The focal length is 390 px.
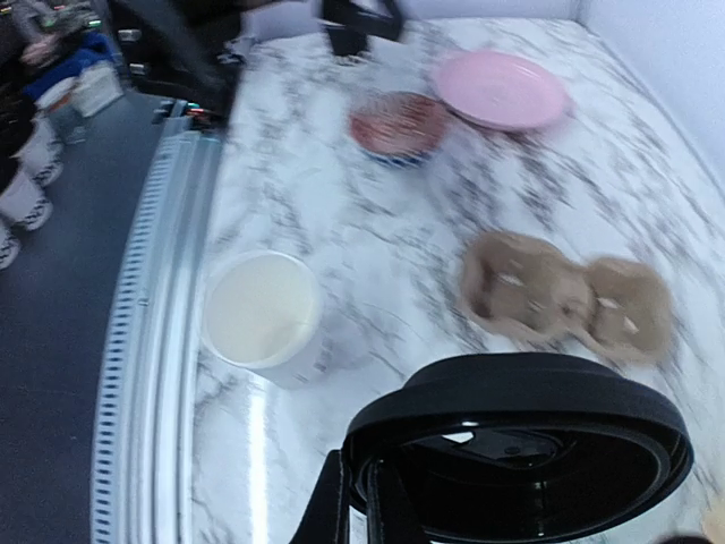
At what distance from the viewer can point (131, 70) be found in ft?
0.489

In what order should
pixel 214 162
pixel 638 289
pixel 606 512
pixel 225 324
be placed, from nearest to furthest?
pixel 606 512 → pixel 225 324 → pixel 638 289 → pixel 214 162

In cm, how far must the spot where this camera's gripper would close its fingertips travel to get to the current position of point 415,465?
1.9

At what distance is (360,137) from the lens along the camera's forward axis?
1.391 ft

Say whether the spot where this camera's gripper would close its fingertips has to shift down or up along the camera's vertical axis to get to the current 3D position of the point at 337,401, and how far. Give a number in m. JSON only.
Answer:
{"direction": "down", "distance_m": 0.063}

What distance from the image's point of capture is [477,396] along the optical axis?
0.199 feet

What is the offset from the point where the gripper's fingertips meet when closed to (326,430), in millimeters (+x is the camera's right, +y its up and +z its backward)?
(-24, -86, -222)

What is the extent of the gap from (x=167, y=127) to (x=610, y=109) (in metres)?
0.723

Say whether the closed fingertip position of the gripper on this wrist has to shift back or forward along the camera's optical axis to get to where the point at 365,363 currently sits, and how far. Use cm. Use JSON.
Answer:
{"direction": "forward", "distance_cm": 25.0}

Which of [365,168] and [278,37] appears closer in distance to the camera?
[365,168]

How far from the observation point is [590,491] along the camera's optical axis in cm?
8.9

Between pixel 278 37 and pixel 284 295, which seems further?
pixel 278 37

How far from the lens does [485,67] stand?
541mm

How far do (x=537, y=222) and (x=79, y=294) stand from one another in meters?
0.572

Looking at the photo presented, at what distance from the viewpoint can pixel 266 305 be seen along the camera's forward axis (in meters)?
0.290

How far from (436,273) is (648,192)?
31.7 cm

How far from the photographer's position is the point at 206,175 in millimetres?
501

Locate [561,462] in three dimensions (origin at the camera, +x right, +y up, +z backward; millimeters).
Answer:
(63, -58, -97)

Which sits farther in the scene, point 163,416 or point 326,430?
point 163,416

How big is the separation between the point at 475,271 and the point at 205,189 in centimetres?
35.6

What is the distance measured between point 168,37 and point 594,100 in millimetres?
616

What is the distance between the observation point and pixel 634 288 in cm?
31.2

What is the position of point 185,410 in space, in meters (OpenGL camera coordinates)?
(-0.163, -0.137, -0.340)

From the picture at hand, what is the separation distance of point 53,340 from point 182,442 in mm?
250

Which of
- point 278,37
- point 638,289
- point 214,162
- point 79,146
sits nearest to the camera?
point 638,289

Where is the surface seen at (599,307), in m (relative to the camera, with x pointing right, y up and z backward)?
(0.245, -0.038, -0.335)

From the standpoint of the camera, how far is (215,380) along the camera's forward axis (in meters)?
0.351
